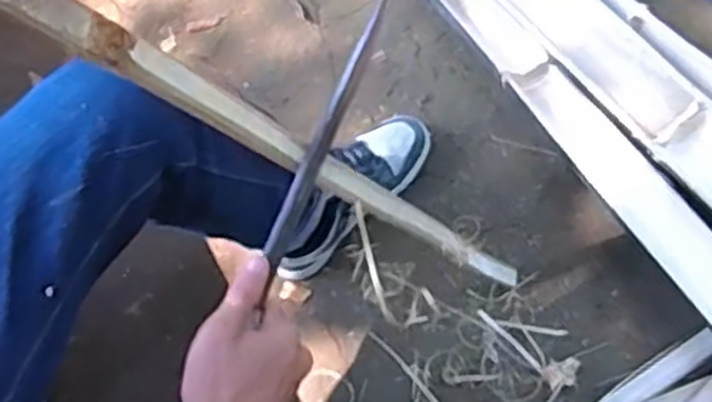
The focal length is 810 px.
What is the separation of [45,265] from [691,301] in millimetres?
710

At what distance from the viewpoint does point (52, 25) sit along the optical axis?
1.191ft

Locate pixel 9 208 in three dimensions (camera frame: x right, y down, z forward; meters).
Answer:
(-0.218, 0.003, 0.515)

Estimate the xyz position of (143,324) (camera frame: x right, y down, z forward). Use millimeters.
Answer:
(-263, 150, 1027)

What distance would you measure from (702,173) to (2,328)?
794mm

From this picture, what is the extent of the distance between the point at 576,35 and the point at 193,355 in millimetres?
755

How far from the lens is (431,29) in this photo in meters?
1.149

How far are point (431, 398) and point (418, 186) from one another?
0.266m

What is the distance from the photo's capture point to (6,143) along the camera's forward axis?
0.526 m

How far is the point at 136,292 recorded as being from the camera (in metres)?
1.029

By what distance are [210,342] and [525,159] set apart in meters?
0.658

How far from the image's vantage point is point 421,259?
1.012 m

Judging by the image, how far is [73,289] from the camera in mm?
540

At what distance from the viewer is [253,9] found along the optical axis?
1184 millimetres

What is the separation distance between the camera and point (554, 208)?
1.031m

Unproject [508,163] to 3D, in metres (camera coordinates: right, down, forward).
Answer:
(0.204, -0.051, 1.071)

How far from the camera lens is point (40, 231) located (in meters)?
0.522

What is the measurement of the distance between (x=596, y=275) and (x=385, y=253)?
0.262 m
